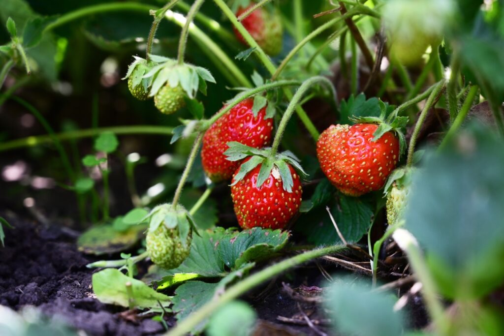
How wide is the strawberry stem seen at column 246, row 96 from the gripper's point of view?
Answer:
around 3 mm
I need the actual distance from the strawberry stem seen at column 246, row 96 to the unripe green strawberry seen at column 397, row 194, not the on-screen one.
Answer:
around 69 mm
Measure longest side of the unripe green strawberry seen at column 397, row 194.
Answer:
around 22 mm
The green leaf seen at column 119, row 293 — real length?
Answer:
around 28 mm
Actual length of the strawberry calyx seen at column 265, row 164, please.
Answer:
around 34 mm
